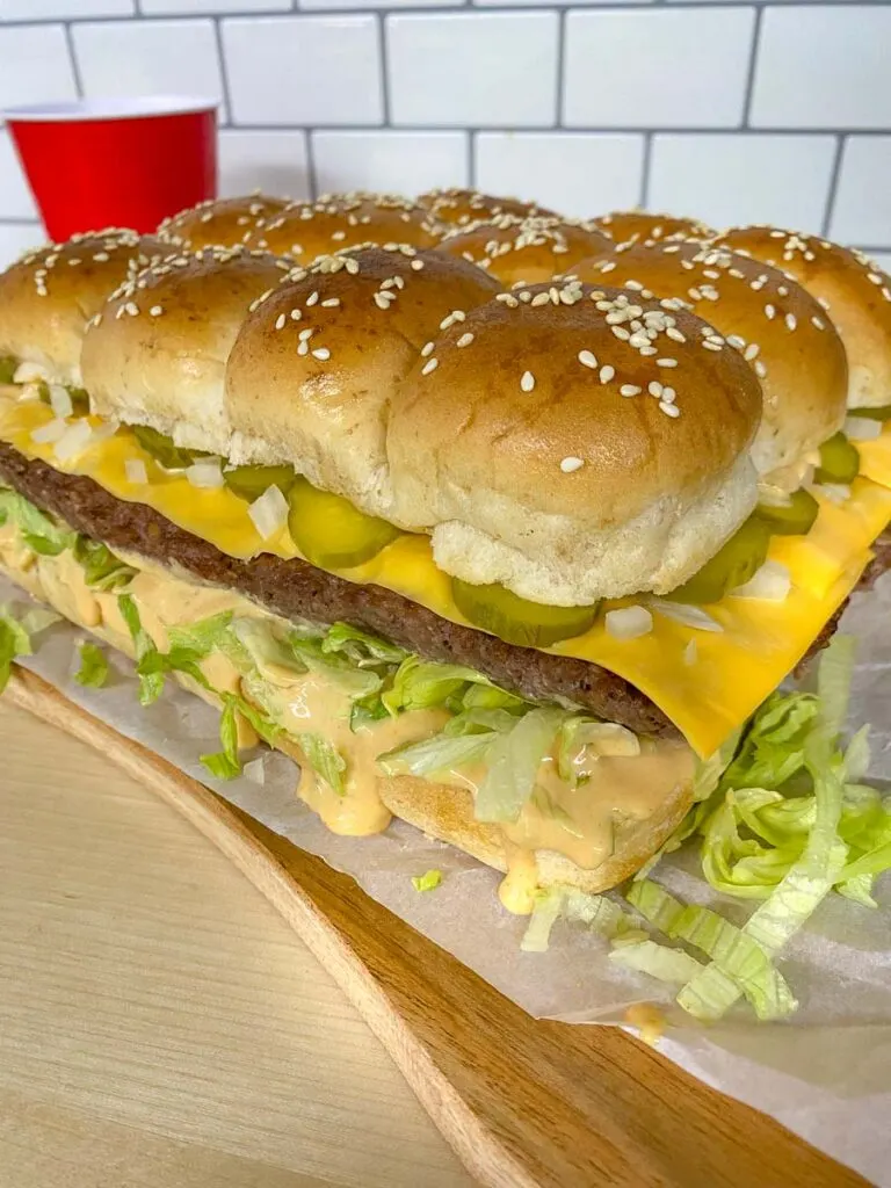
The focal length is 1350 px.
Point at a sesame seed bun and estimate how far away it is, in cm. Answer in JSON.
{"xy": [573, 446], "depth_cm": 22.1}
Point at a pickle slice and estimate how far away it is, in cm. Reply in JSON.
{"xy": [520, 615], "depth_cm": 23.3}
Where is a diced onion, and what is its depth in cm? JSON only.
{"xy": [686, 614], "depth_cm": 23.9}
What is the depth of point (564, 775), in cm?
24.0
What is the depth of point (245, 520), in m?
0.276
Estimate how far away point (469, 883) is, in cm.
25.6
